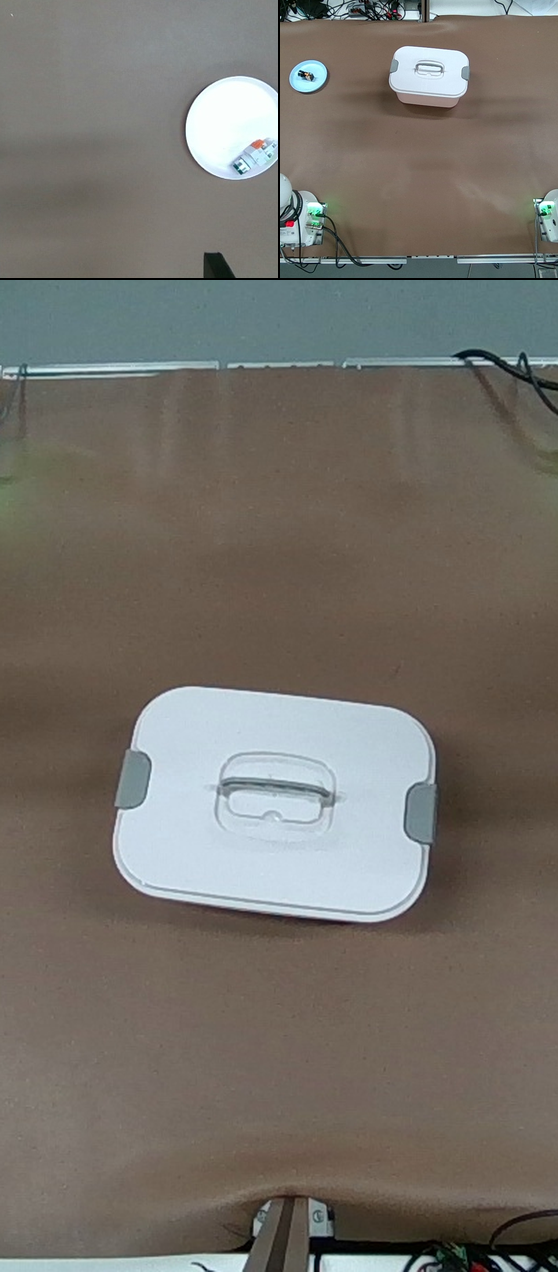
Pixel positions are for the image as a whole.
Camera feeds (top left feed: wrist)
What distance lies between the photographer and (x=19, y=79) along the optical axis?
617 mm

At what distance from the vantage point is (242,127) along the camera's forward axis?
0.64m

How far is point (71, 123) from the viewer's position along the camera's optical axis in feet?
2.08

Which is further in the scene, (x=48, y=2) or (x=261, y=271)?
(x=261, y=271)

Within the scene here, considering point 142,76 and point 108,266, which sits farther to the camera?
point 108,266

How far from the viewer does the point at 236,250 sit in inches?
26.78

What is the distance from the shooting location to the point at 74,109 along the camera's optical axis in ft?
2.06

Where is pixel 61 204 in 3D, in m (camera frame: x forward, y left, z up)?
(0.654, 0.146, -0.123)

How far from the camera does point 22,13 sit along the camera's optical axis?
23.63 inches

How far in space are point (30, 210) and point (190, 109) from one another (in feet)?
1.16

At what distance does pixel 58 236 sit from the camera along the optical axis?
0.66 m

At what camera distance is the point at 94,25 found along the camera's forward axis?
1.995ft

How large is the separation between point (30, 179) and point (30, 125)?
10.0cm

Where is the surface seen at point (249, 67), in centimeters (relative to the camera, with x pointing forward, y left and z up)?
(62.8, -19.6, 12.8)

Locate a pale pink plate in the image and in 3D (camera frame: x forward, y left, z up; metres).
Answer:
[221,119], at (0.635, -0.148, 0.035)

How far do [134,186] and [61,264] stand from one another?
0.21 metres

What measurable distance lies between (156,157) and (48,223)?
9.43 inches
